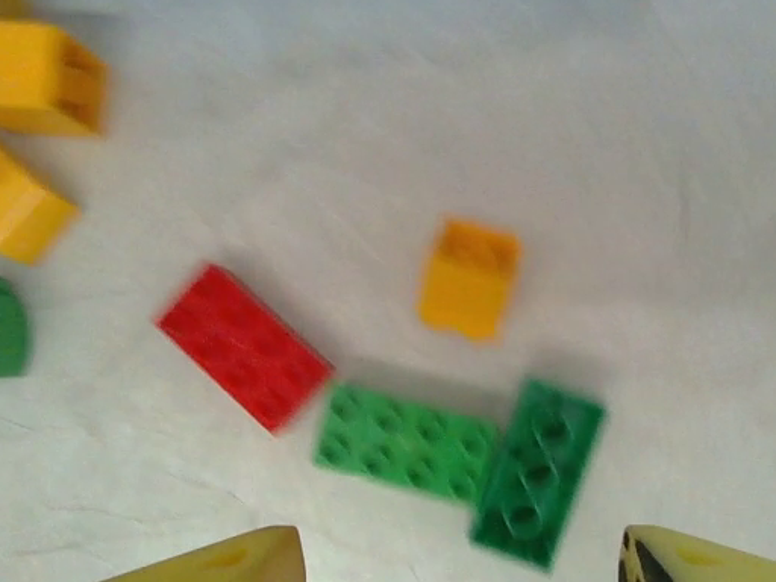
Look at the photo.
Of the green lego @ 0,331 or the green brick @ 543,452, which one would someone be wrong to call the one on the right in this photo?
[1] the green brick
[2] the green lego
[2]

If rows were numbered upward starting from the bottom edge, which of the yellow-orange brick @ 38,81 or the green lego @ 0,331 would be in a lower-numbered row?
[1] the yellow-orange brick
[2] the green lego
[2]

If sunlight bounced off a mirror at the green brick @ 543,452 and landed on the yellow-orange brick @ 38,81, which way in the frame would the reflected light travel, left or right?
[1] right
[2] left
[2]

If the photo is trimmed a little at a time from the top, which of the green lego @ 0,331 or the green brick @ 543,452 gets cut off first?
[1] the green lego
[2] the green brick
[1]

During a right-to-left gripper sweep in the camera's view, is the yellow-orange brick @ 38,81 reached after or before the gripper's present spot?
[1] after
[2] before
[1]

